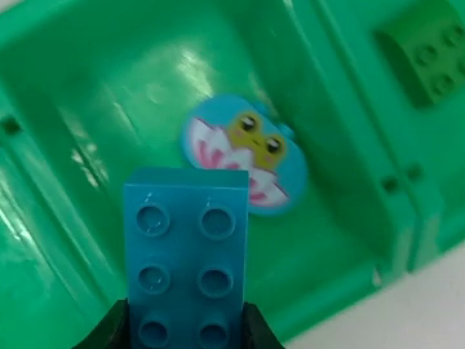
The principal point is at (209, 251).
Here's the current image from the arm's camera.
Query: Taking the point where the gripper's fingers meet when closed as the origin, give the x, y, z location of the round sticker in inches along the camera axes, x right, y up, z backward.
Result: [0.8, 2.4, -3.1]
